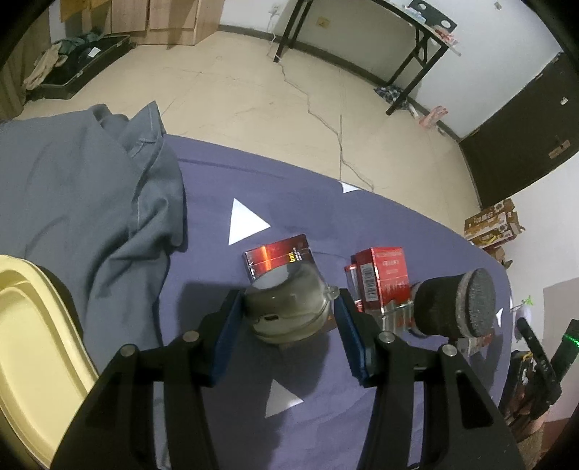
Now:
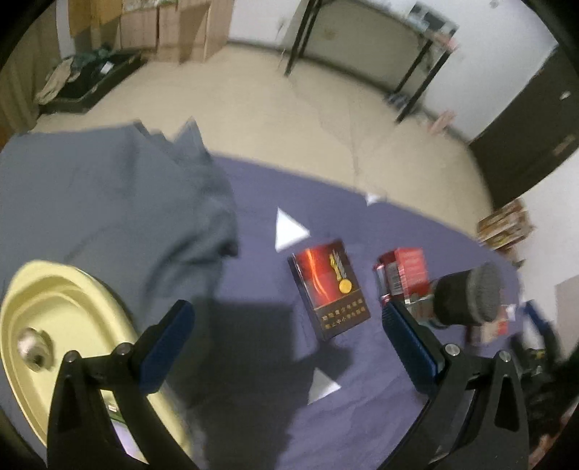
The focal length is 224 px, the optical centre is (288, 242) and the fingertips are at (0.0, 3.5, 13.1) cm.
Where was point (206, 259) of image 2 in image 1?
[143, 255]
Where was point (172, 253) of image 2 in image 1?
[110, 248]
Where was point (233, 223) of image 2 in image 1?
[178, 214]
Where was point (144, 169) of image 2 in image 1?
[88, 155]
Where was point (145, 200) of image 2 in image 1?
[87, 189]
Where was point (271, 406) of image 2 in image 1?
[224, 417]
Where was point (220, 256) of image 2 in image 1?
[165, 252]
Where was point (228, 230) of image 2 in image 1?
[166, 221]
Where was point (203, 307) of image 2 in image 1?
[144, 310]
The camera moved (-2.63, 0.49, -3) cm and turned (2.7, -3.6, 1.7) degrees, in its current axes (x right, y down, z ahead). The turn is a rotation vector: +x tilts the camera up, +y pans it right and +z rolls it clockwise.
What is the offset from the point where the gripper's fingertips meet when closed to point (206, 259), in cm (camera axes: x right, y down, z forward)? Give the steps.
Match in image 1: (143, 255)
Lens distortion: too large to triangulate
Depth by eye ≈ 16.8 cm
Right of the camera ≈ -6.5 cm
Down from the camera ≈ 1.3 cm
From the fingertips = (right, down, depth) - fingertips = (-6.5, 1.3, 16.8) - (0.0, 3.5, 13.1) = (-6.5, -2.2, 3.7) cm
Is that point where the fingertips would close? no
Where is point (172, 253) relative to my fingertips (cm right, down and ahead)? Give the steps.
Match in image 1: (110, 248)
Lens distortion: too large to triangulate
Depth by eye ≈ 15.2 cm
Right of the camera ≈ -8.7 cm
Down from the camera ≈ 0.9 cm
From the fingertips = (right, down, depth) - fingertips = (-8.7, 0.9, 15.2) - (0.0, 3.5, 13.1) = (-8.7, -2.6, 2.1) cm
Is that point where the fingertips would close? no
